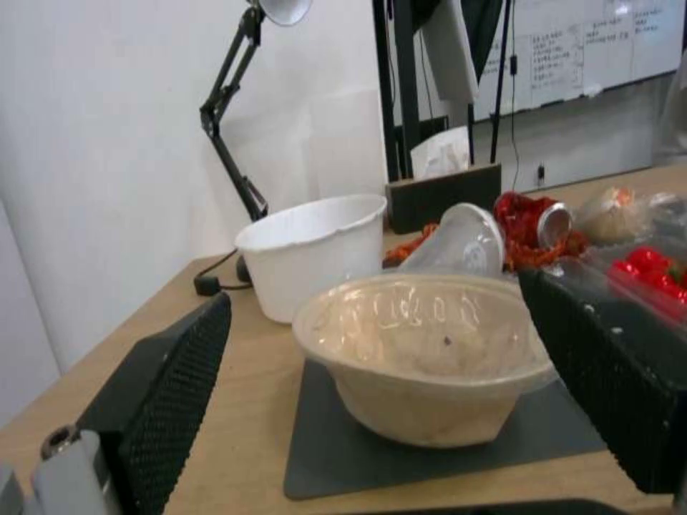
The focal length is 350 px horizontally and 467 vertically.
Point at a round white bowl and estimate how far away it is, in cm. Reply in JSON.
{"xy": [314, 249], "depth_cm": 41.8}
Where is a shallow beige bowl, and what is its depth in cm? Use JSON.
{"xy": [421, 357], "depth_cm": 30.9}
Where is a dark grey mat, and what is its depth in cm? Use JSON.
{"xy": [323, 458], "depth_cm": 26.3}
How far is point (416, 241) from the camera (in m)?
0.586
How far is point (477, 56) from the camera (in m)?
1.254
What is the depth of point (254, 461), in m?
0.275
